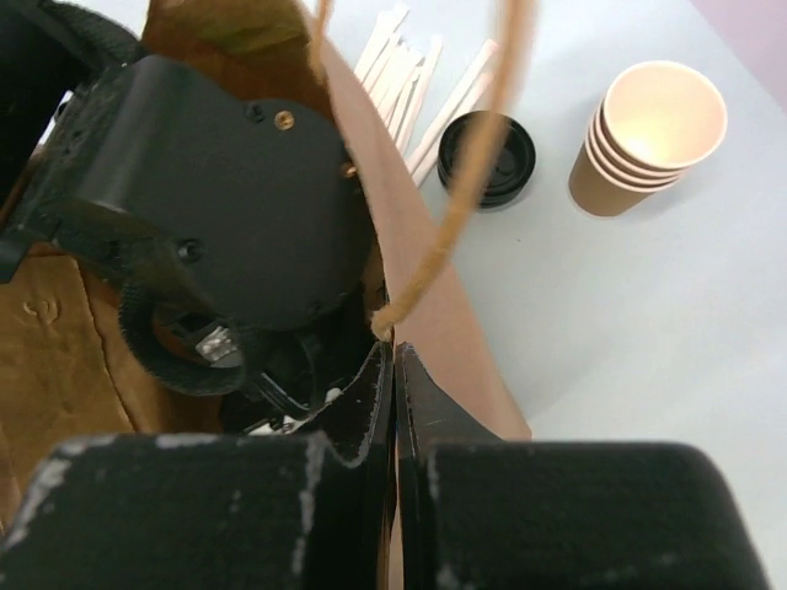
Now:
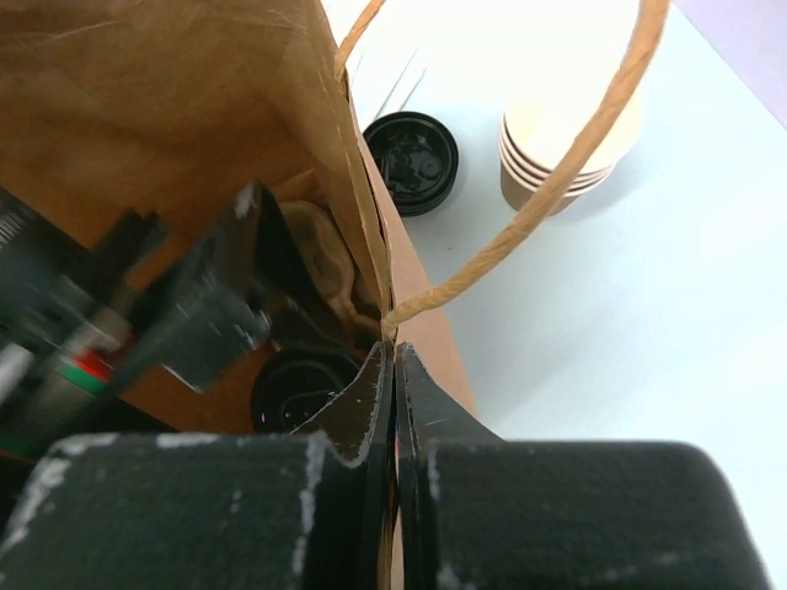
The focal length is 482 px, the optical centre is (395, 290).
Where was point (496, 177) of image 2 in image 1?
[565, 177]
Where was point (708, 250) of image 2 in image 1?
[758, 254]
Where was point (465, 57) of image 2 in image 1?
[534, 67]
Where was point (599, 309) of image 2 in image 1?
[659, 302]
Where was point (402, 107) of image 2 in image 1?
[475, 106]
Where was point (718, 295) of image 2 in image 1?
[768, 295]
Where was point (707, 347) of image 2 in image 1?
[758, 342]
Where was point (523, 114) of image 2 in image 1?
[618, 113]
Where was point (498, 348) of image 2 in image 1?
[566, 335]
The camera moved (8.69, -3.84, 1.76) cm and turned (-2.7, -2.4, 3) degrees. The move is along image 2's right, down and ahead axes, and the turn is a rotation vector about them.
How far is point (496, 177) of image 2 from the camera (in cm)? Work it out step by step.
In image 1: (565, 177)
Lens distortion: small
Without the rotation = (565, 177) rotated by (2.7, 2.4, -3) degrees = (583, 141)
Disparity in x = 583 - 496 = 87 px
Pixels from centre = 583 - 395 = 188 px
Depth = (focal length × move right - pixels from centre × move ahead) / disparity = (482 × 8.69 - 188 × 1.76) / 87 = (4188.58 - 330.88) / 87 = 3857.7 / 87 = 44.3 cm
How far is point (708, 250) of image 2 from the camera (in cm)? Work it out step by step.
In image 1: (758, 254)
Lens distortion: small
Without the rotation = (758, 254) rotated by (2.7, 2.4, -3) degrees = (790, 209)
Disparity in x = 790 - 708 = 82 px
Pixels from centre = 790 - 395 = 395 px
Depth = (focal length × move right - pixels from centre × move ahead) / disparity = (482 × 8.69 - 395 × 1.76) / 82 = (4188.58 - 695.2) / 82 = 3493.38 / 82 = 42.6 cm
